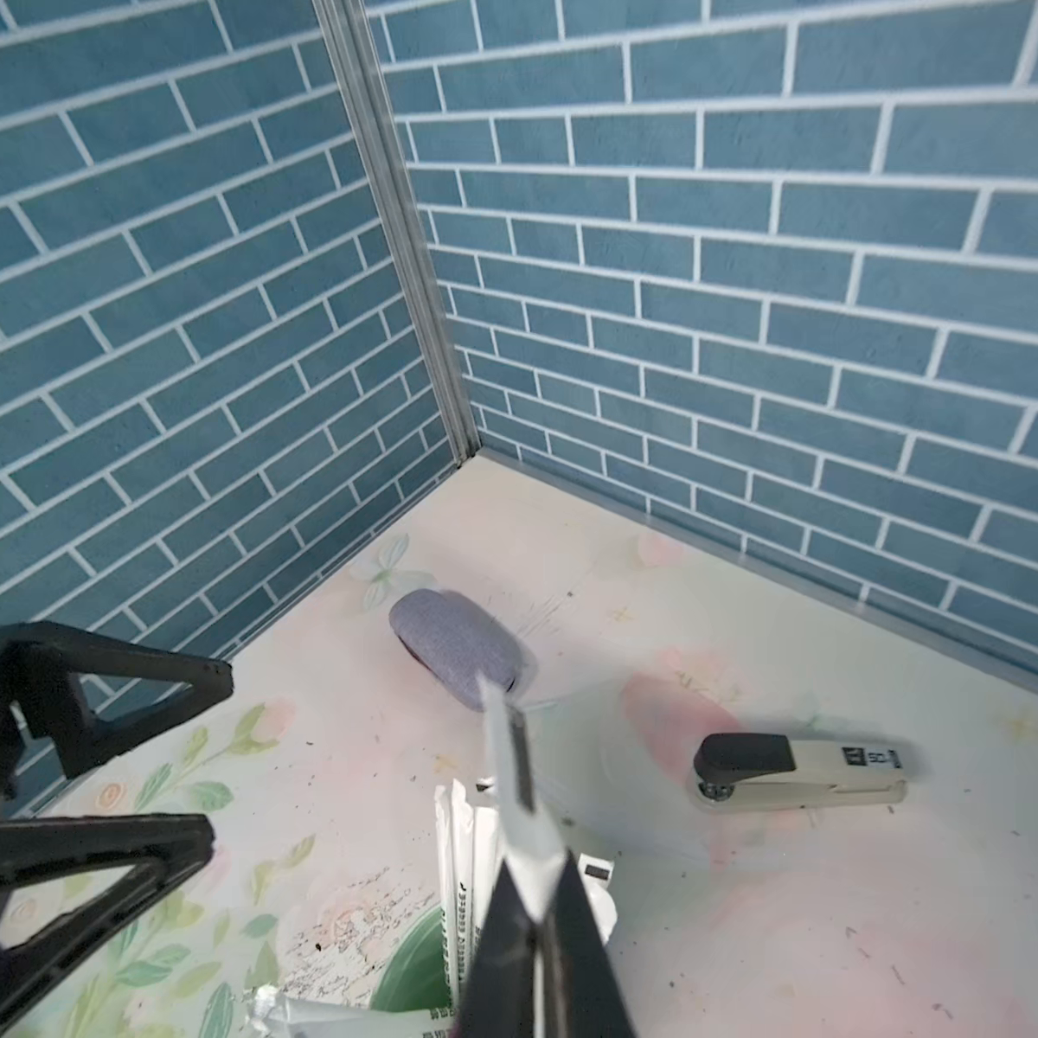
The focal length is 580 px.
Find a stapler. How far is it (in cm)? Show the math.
Location: (754, 769)
Edges: (694, 772), (903, 772)
Span in pixels = 903 - 694 = 209 px
Real span ≈ 15.1 cm
Depth = focal length × real span / span in pixels = 580 × 15.1 / 209 = 41.9 cm
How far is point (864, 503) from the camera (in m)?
0.520
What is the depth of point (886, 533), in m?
0.521
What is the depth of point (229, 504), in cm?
65.4
